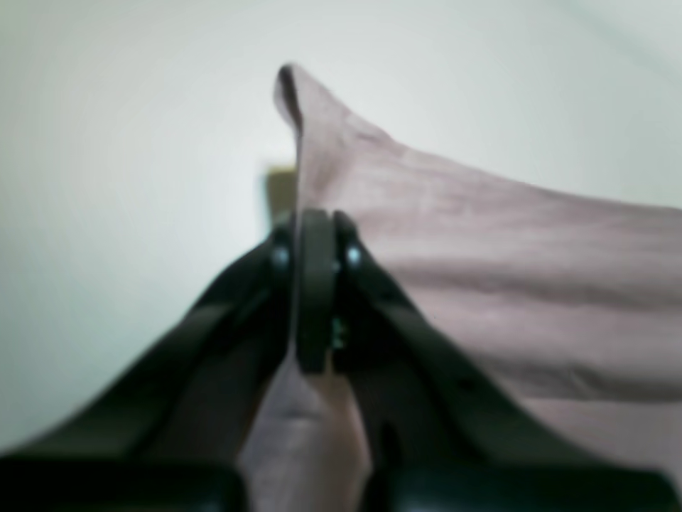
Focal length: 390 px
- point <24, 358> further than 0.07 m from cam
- yes
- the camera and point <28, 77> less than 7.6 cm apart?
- no
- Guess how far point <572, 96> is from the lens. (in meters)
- 0.220 m
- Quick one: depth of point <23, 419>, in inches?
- 5.3 in
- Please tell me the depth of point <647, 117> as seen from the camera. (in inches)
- 8.8 in
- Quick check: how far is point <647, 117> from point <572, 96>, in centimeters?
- 4.3 cm
